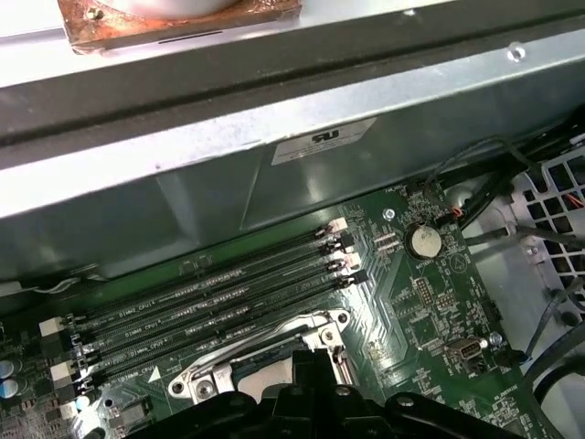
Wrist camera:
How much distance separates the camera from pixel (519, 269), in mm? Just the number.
252
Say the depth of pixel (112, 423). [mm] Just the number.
173
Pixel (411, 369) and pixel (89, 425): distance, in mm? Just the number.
170
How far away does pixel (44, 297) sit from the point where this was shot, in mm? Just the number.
171
